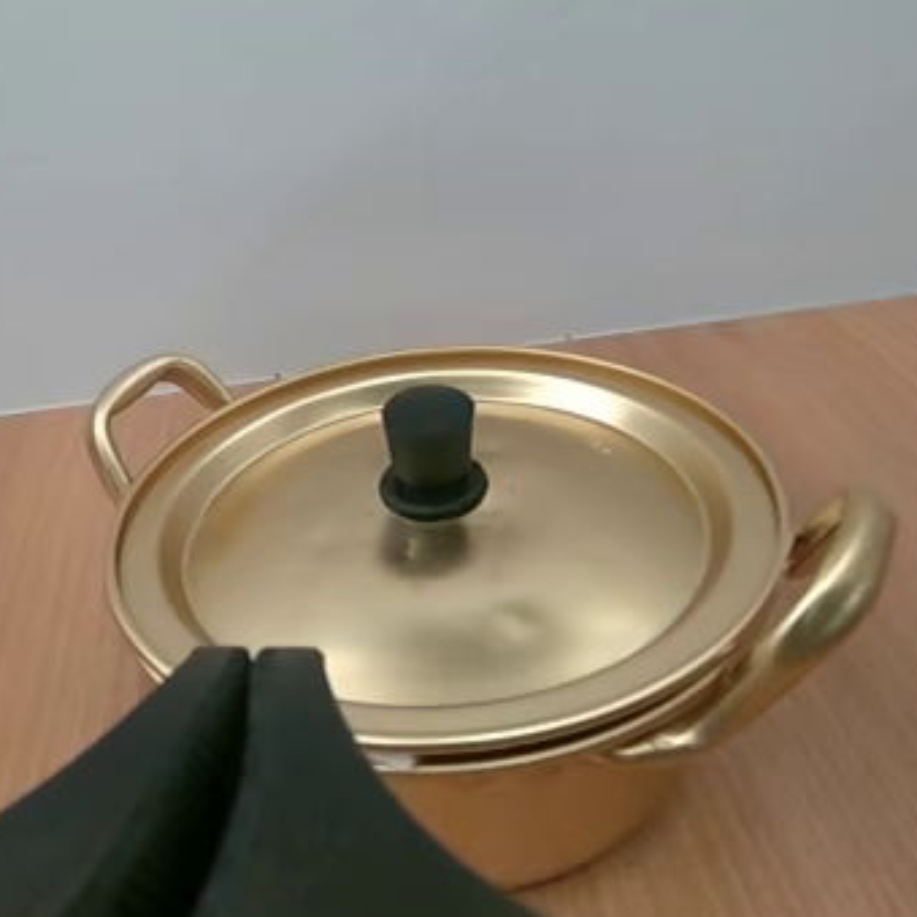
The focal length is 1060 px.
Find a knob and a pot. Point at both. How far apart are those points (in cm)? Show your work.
Knob: at (434, 482), depth ≈ 24.9 cm
Pot: at (547, 572), depth ≈ 23.1 cm
Difference across the image ≈ 3.0 cm
Depth difference = 24.9 - 23.1 = 1.8 cm
Total distance = sqrt(difference across the image^2 + depth difference^2) = sqrt(3.0^2 + 1.8^2) = 3.5 cm
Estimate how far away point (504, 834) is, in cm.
22.3
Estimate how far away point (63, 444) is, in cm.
46.4
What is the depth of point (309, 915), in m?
0.061
